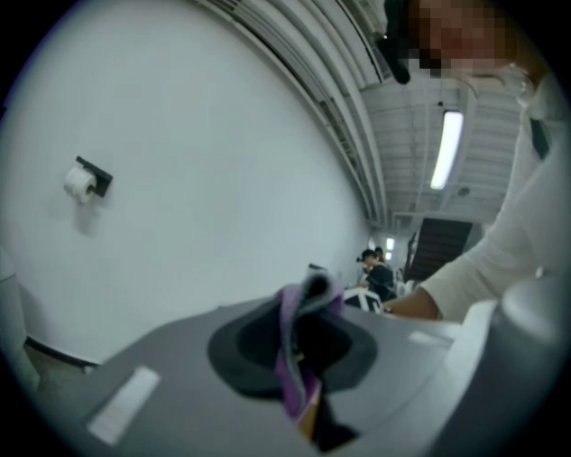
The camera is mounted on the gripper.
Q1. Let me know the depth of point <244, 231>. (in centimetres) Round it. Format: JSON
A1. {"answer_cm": 80}

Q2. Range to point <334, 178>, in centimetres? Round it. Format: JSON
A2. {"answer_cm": 159}

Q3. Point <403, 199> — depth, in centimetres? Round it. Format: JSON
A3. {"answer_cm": 227}

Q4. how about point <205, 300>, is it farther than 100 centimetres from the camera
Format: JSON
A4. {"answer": false}

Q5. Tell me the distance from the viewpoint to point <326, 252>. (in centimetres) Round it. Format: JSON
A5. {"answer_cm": 162}

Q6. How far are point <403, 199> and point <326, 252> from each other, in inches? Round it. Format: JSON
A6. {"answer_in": 88}

